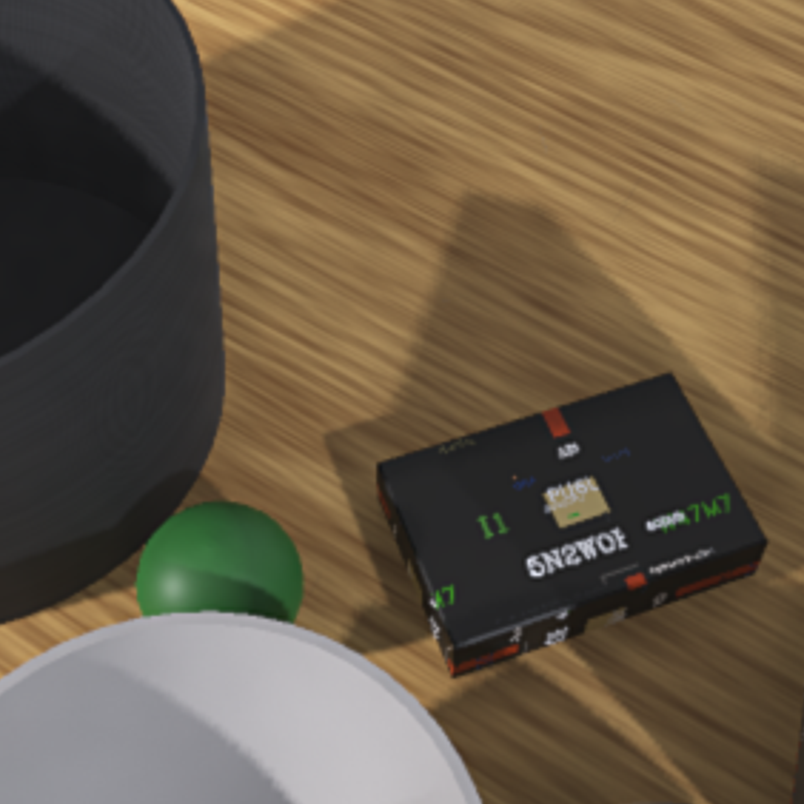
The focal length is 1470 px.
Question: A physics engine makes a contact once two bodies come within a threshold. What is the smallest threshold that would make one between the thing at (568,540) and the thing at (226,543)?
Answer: 2.9 centimetres

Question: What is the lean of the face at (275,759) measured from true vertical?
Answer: 33°

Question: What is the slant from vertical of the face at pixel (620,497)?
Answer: 90°

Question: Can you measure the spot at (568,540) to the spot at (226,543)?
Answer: 9.1 centimetres

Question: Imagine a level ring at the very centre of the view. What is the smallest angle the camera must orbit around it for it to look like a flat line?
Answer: 56°

